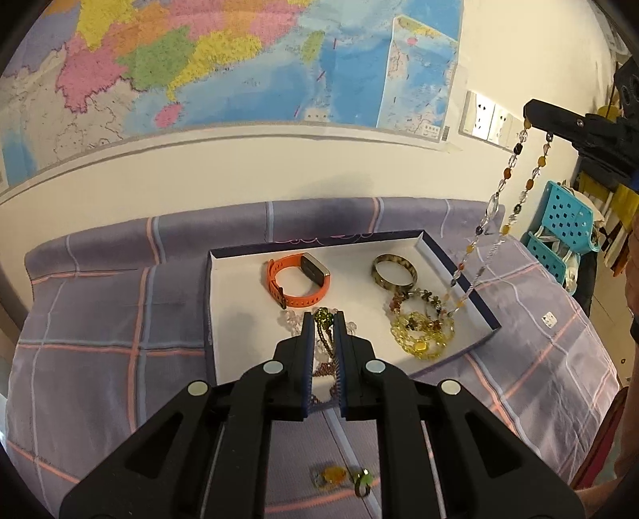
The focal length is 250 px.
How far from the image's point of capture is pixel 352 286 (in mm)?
281

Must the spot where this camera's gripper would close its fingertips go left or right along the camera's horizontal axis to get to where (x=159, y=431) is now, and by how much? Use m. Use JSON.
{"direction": "left", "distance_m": 0.045}

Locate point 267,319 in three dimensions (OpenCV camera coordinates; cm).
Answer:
(-5.3, 6.1, 23.3)

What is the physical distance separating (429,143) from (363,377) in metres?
0.397

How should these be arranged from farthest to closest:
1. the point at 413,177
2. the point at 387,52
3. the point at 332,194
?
1. the point at 413,177
2. the point at 332,194
3. the point at 387,52

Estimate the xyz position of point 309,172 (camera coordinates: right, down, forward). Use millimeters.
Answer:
(-17, -118, 327)

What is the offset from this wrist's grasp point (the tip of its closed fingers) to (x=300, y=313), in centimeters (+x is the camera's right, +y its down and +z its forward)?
(-2.1, 2.1, 11.2)

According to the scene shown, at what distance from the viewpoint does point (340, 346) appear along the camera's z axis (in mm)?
93

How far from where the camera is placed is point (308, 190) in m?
0.344

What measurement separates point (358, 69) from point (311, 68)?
0.063 metres

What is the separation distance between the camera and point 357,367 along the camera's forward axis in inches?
3.19

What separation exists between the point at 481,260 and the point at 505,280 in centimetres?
5.7

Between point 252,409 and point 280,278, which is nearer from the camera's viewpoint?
point 252,409

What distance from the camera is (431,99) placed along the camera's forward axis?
0.298 meters

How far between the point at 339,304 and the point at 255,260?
0.355ft

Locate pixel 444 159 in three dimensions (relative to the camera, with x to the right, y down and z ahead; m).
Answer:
(0.224, -0.179, 0.381)

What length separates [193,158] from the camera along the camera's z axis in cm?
25.9

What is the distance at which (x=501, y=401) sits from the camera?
17.6 cm

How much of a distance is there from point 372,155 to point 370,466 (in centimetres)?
37.6

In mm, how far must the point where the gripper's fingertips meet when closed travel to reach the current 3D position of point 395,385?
67

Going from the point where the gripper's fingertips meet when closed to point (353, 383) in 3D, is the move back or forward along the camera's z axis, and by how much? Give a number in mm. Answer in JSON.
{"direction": "back", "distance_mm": 57}

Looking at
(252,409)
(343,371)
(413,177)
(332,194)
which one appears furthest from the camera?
(413,177)

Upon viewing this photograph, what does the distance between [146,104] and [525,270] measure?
0.655 metres

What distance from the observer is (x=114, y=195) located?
0.783ft

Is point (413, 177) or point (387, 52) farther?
point (413, 177)

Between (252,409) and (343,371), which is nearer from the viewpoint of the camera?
(252,409)

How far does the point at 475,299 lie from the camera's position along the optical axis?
0.258 meters
